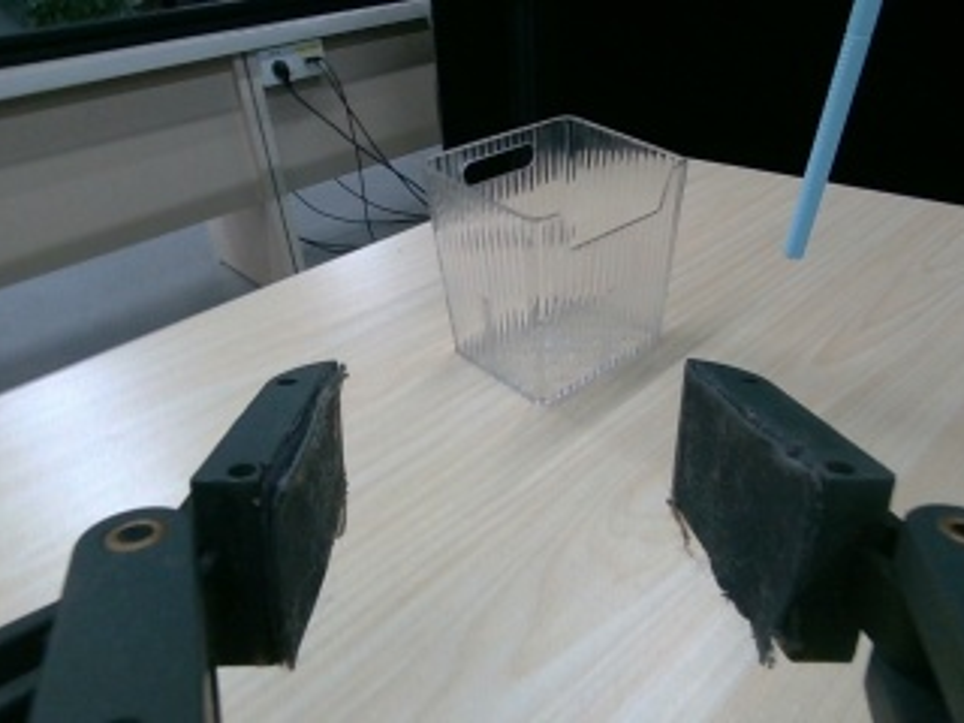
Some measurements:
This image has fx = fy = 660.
the container how wide
In inches, please.
4.9 inches
What's the range from the camera to the container? In inches, please.
15.4 inches
How far is the container @ x=555, y=197 located from the blue stick @ x=814, y=188? In inches, please.
7.0 inches
